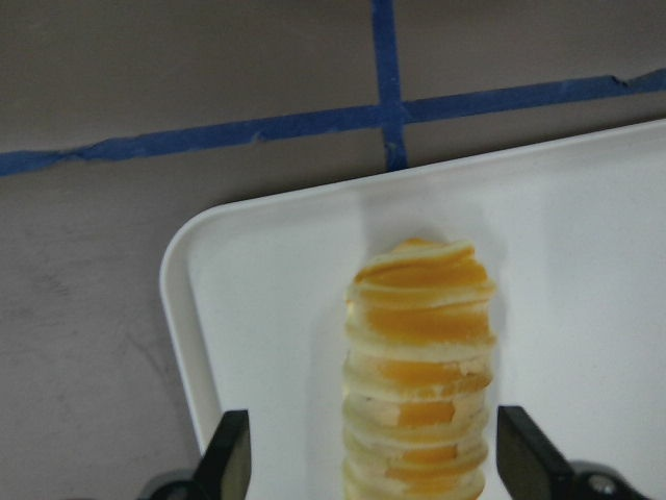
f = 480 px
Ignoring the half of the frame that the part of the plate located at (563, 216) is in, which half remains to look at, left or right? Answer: Left
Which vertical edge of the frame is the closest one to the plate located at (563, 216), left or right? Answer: Right
